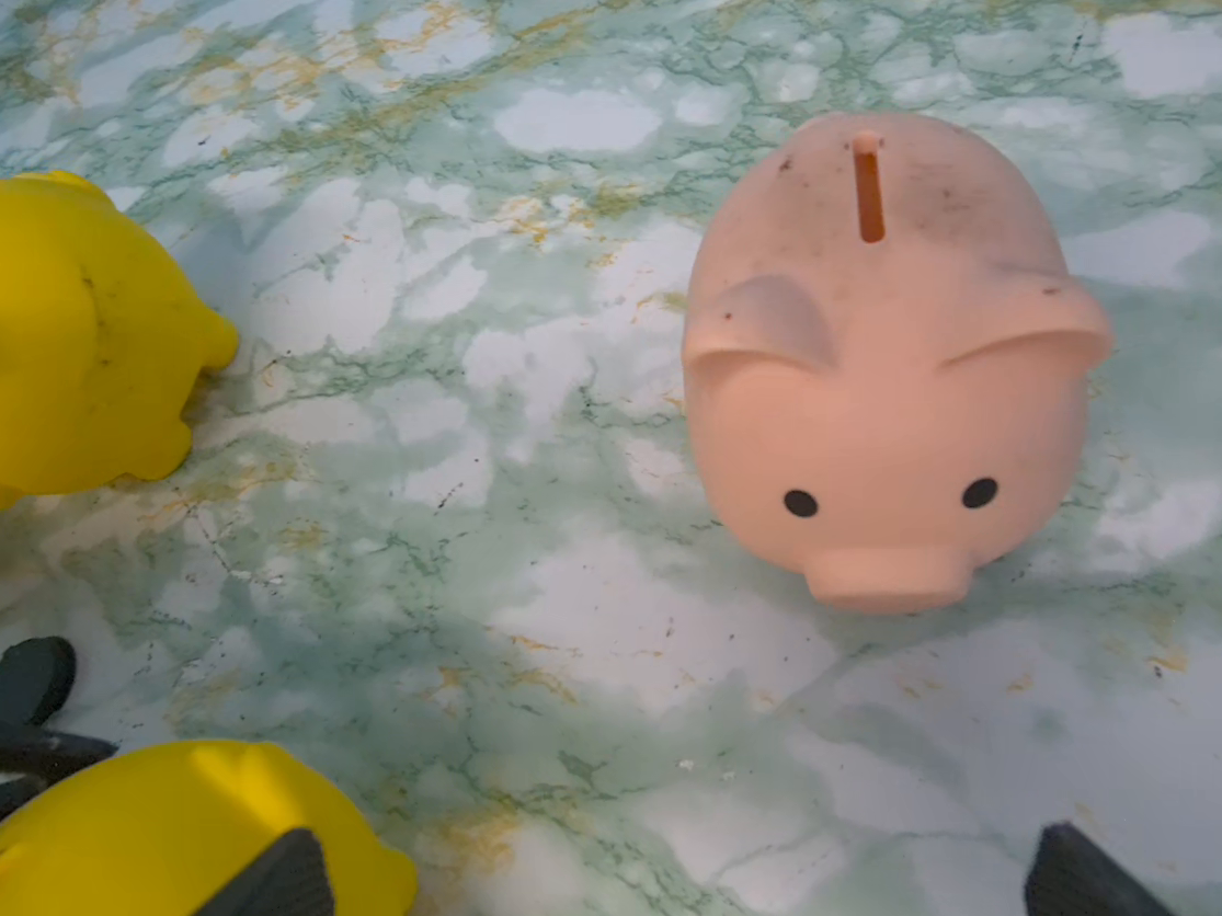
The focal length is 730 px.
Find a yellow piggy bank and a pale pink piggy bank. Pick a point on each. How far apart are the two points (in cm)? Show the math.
Yellow piggy bank: pixel (22, 334), depth ≈ 25.3 cm
Pale pink piggy bank: pixel (899, 339), depth ≈ 14.6 cm
Gap in the image plane ≈ 26.8 cm
Depth gap = 25.3 − 14.6 = 10.7 cm
Distance = √(gap in the image plane² + depth gap²) = √(26.8² + 10.7²) = 28.9 cm
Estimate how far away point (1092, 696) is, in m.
0.200
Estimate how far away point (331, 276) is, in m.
0.338
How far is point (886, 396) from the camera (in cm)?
14.7
